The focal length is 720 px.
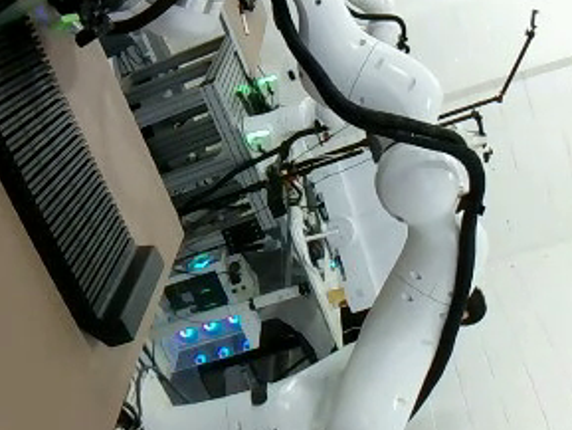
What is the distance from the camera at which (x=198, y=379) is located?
307.6cm

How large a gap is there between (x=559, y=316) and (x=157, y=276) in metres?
3.816

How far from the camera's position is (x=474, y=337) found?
430.6 centimetres

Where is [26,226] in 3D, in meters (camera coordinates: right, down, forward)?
(-0.249, 0.008, 0.661)

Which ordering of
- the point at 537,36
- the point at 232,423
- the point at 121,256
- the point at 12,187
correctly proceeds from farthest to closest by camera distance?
the point at 537,36
the point at 232,423
the point at 121,256
the point at 12,187

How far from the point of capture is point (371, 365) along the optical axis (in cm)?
94.3

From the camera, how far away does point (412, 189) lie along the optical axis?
0.839 metres

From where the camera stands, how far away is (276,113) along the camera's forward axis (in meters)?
2.874

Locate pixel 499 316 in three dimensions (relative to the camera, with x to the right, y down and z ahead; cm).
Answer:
(135.9, 61.6, 438.3)

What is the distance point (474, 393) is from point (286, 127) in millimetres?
2019

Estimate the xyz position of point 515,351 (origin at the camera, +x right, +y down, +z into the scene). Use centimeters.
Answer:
(137.3, 78.5, 406.9)

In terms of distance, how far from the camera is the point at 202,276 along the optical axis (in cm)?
287.3

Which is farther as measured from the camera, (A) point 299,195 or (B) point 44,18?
(A) point 299,195

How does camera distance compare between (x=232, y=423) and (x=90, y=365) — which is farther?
(x=232, y=423)

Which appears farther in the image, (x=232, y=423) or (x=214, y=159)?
(x=214, y=159)

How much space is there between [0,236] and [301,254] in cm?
210.0

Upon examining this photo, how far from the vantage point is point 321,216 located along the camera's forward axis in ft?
9.320

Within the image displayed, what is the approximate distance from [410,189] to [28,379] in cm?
48.2

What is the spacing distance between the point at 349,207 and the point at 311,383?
174.3 centimetres

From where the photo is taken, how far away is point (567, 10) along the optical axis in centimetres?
406.6

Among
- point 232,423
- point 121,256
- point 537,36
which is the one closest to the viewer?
point 121,256

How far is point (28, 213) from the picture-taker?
65.7 centimetres

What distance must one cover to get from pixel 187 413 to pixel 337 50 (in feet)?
1.854
